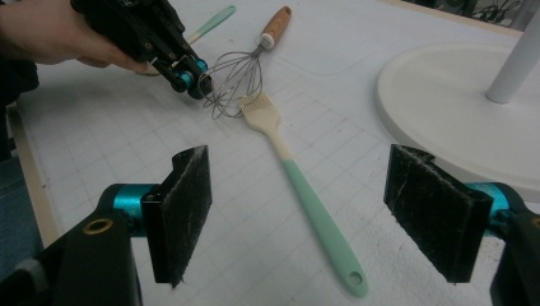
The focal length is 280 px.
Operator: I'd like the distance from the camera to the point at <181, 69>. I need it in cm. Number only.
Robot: 26.2
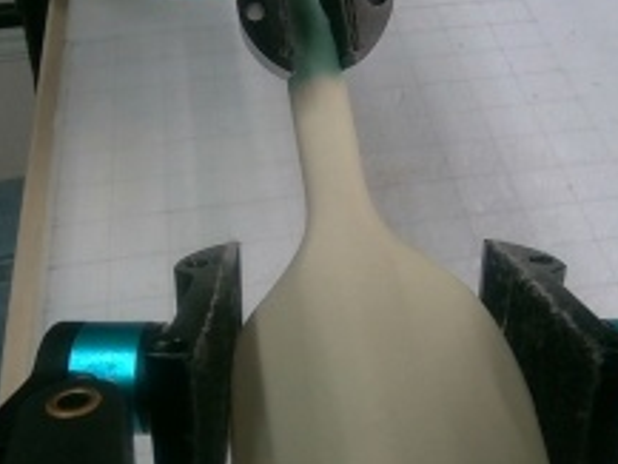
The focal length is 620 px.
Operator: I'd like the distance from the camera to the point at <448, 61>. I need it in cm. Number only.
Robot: 30.8
